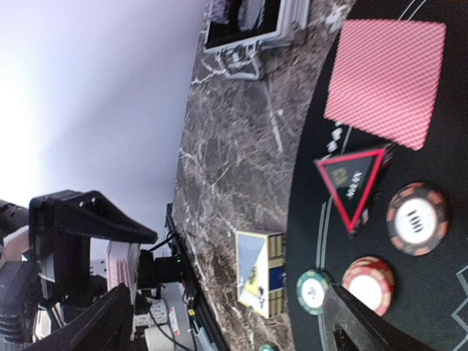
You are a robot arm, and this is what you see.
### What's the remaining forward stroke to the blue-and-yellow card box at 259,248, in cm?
about 12.8 centimetres

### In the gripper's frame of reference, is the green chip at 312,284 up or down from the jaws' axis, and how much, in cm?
down by 7.7 centimetres

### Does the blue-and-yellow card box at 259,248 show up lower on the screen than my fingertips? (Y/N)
N

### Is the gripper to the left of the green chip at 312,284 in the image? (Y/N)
Y

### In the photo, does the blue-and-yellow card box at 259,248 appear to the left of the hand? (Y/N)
N

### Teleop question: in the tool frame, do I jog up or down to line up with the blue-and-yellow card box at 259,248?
down

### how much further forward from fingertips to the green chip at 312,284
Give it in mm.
about 70 millimetres

